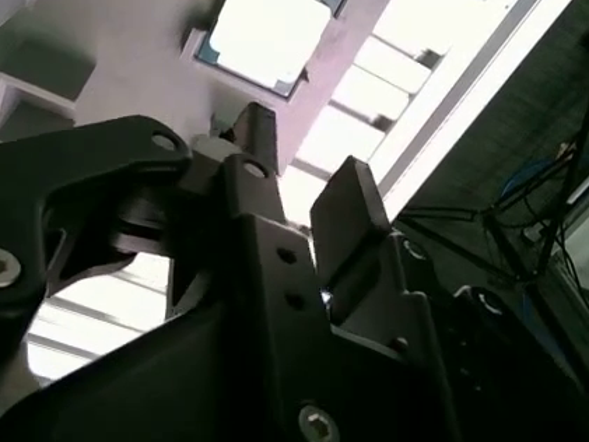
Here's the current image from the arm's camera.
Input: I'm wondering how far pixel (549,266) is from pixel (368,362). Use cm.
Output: 112.8 cm.
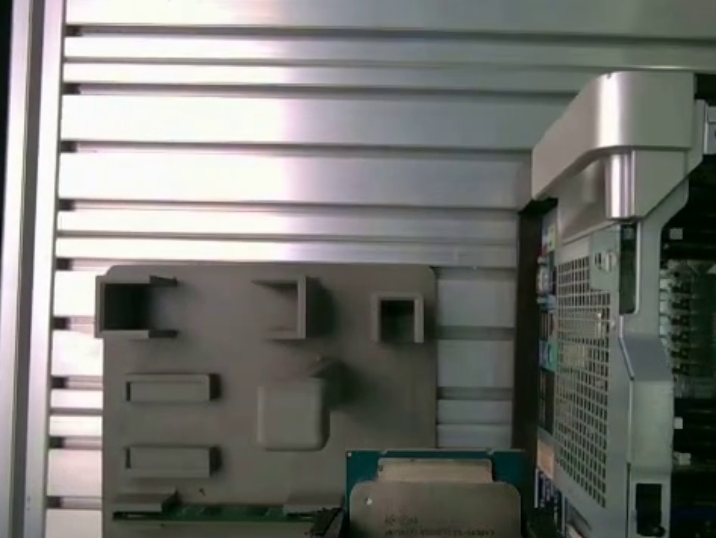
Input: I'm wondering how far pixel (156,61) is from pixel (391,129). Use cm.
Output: 16.6 cm.
